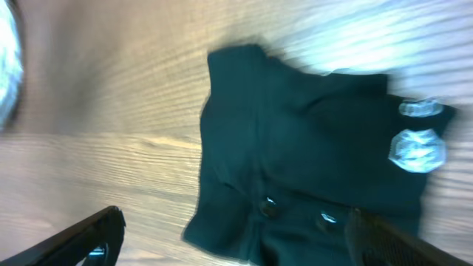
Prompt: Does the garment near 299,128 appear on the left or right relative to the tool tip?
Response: right

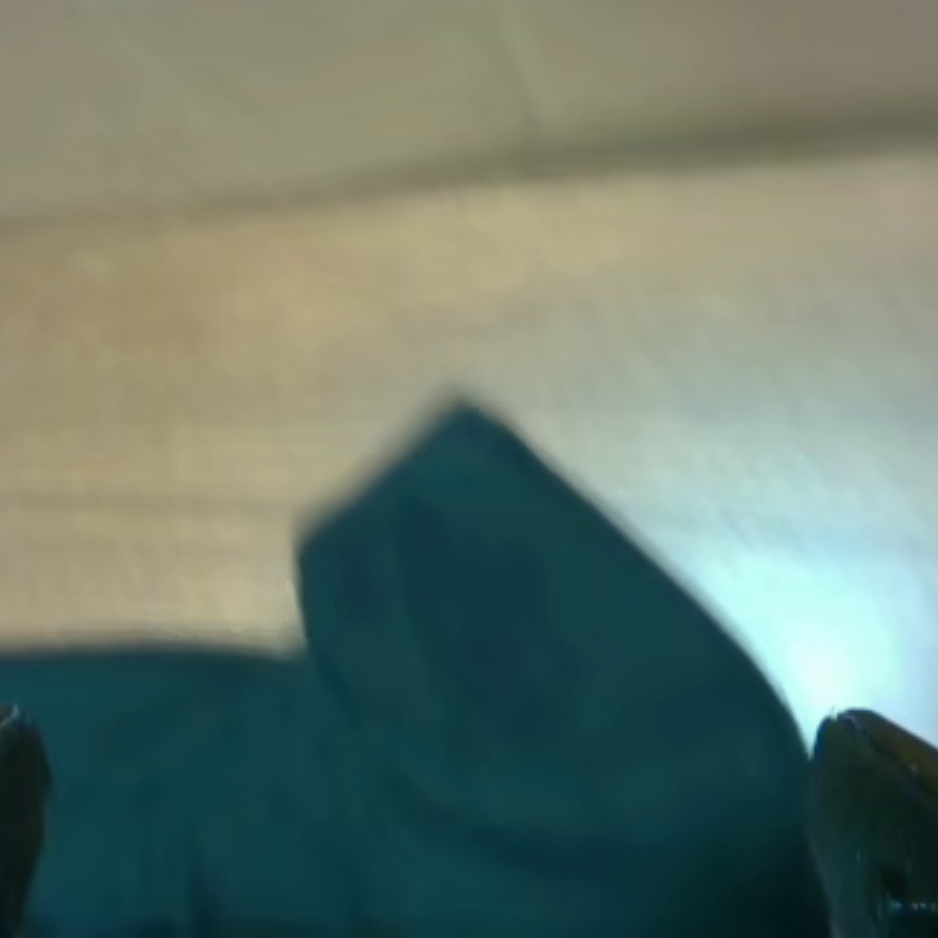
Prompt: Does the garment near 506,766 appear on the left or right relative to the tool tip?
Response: right

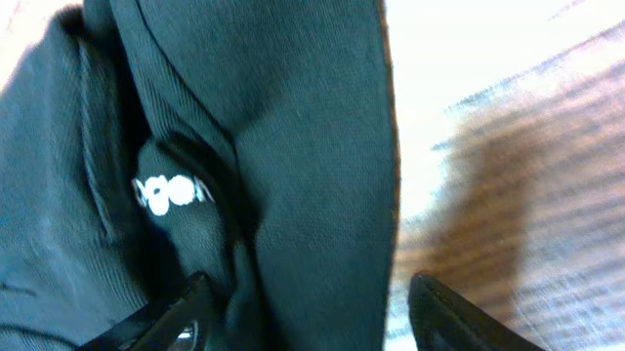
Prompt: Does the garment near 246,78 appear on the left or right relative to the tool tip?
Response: left

